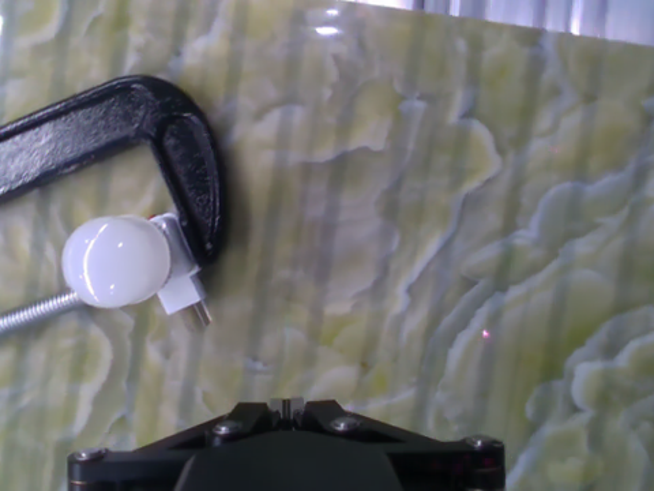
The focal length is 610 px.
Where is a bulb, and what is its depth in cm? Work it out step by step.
Location: (117, 247)
Opposite edges: (61, 262), (169, 262)
Size in the image = 169 − 61 = 108 px
Real size ≈ 5.5 cm
Depth = focal length × real size / size in the image = 610 × 5.5 / 108 = 31.1 cm
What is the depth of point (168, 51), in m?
0.422
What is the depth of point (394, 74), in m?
0.416
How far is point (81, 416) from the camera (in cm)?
43.5
